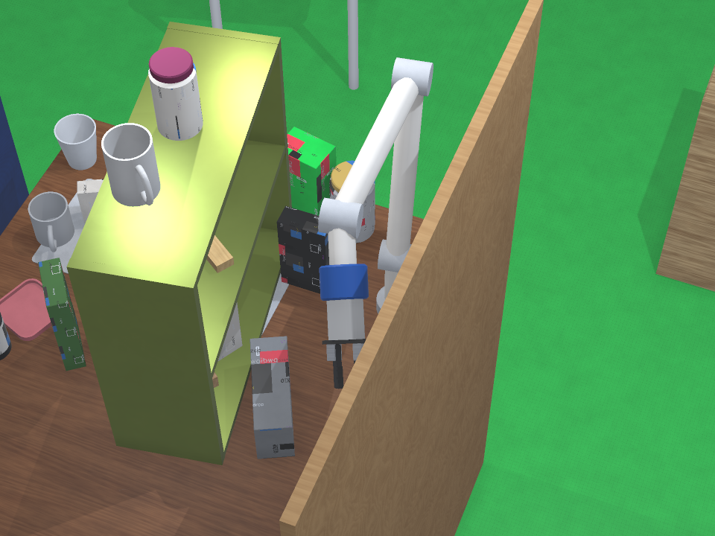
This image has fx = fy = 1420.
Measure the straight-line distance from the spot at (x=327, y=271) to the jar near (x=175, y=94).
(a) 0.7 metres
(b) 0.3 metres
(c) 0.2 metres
b
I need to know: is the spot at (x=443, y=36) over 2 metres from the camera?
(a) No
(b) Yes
b
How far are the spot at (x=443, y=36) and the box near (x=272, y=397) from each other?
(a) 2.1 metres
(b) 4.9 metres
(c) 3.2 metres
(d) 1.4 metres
a
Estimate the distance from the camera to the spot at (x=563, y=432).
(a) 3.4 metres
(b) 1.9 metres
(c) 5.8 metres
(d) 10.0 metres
a
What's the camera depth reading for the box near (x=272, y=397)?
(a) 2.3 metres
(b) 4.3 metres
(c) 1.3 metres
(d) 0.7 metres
a
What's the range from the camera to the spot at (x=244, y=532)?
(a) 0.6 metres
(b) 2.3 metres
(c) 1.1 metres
b
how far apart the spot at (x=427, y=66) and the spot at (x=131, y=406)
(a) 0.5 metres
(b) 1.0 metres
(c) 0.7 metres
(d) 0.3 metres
c
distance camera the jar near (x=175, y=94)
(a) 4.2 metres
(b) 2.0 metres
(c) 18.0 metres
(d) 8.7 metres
b
